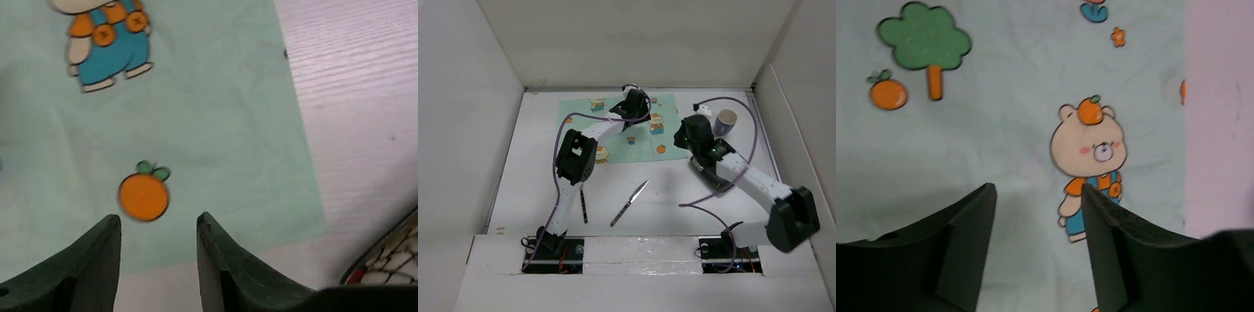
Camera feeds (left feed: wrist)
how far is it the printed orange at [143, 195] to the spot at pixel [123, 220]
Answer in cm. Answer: Roughly 2.3 centimetres.
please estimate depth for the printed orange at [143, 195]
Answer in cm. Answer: It's roughly 25.1 centimetres from the lens.
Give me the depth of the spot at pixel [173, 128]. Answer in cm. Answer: Somewhere near 24.8 centimetres.
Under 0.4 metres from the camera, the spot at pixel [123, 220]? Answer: yes
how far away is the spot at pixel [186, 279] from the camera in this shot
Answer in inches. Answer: About 9.7 inches from the camera.
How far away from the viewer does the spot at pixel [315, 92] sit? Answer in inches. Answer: Roughly 9.3 inches.
